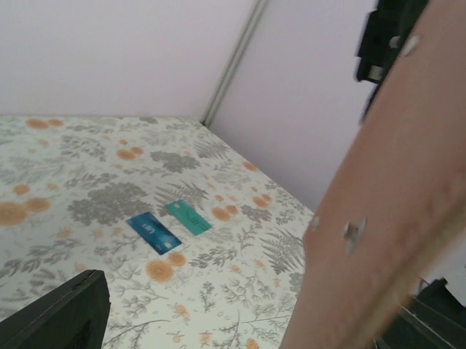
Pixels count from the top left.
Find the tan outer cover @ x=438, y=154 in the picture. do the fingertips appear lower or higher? lower
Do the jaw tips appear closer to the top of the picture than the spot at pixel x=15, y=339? yes
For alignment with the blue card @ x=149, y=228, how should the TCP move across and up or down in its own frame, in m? left: 0.126, down: 0.229
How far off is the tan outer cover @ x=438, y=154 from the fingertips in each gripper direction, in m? right: 0.045, up: 0.046, back: 0.008
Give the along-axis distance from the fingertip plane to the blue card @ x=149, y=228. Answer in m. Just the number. 0.357
